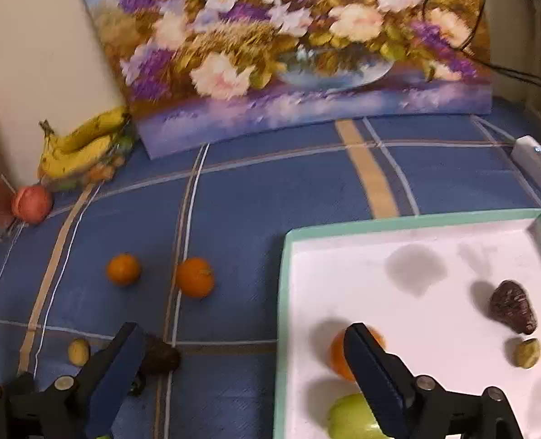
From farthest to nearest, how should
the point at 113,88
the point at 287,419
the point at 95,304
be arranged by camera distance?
the point at 113,88 → the point at 95,304 → the point at 287,419

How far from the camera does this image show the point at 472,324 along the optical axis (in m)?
0.170

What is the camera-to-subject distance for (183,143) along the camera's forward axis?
400 millimetres

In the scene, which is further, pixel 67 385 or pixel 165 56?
pixel 165 56

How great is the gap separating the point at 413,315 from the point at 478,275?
3.16 inches

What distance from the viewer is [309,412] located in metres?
0.158

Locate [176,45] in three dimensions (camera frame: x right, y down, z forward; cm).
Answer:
(-11.9, -24.3, 31.1)

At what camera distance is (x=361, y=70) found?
13.10 inches

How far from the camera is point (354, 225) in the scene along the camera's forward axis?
0.736 feet

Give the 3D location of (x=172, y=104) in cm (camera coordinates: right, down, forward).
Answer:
(-13.7, -17.2, 36.3)

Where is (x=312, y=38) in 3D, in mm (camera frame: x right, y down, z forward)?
(60, -241, 309)

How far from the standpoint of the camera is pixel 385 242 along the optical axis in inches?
9.21

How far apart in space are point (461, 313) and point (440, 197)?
125 millimetres

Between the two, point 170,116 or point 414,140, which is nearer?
point 414,140

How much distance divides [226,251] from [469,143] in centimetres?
35.7

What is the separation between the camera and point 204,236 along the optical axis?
0.926 feet

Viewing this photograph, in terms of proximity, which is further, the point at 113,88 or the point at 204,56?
the point at 113,88

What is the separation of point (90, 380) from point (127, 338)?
0.94 inches

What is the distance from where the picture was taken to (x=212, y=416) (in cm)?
16.7

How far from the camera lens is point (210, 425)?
16.2 centimetres

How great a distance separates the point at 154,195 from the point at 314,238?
227 millimetres

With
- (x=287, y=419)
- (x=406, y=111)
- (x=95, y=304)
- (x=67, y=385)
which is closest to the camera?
(x=67, y=385)

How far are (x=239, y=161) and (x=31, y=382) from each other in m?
0.389
